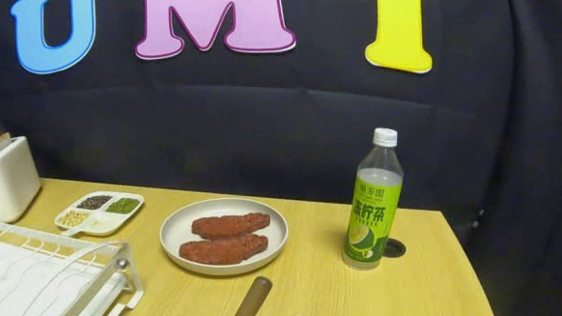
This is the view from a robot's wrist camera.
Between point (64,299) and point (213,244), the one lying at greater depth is point (213,244).
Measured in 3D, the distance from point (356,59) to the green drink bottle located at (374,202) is 0.394 m.
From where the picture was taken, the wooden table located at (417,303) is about 0.329 m away.
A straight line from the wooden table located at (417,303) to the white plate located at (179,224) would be 0.385 m long.
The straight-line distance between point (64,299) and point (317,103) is 0.604 m.
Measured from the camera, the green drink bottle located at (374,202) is 0.373 m away.
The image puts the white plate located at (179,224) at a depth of 0.483 m.
